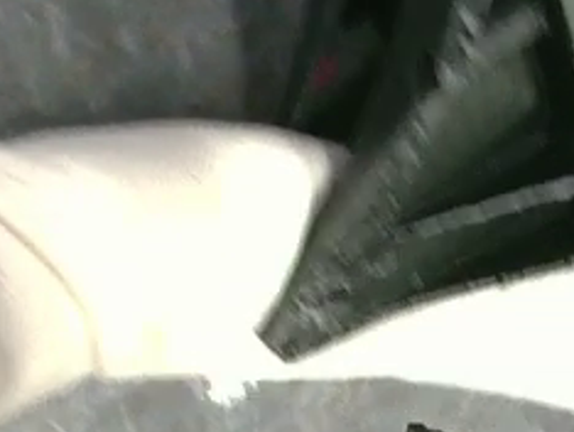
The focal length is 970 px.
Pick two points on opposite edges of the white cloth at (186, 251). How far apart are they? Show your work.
Physical span: about 4.7 cm
Endpoints: (185, 374), (188, 124)
Apparent span = sqrt((188 - 185)^2 + (374 - 124)^2) = 250 px
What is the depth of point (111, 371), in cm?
16.4
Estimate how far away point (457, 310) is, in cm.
22.4
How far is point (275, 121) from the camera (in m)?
0.239
